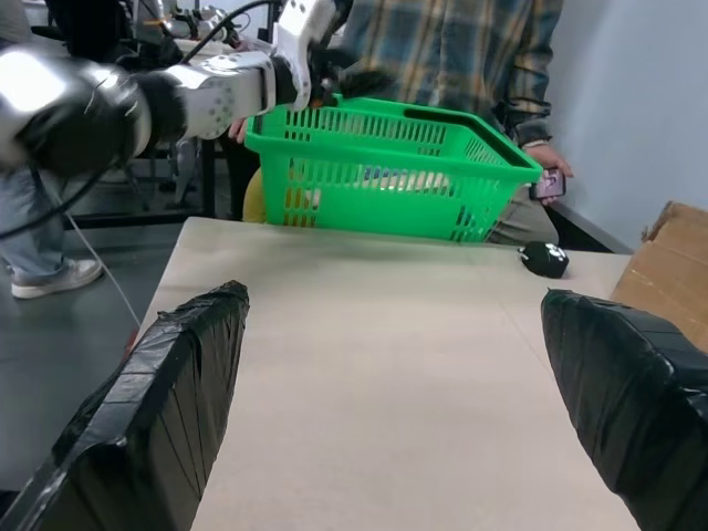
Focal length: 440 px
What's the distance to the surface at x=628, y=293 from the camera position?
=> The depth is 50.2 cm.
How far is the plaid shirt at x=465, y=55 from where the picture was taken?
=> 89.4 cm.
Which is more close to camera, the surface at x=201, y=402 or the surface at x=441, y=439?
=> Looks like the surface at x=201, y=402.
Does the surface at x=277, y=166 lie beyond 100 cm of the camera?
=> no
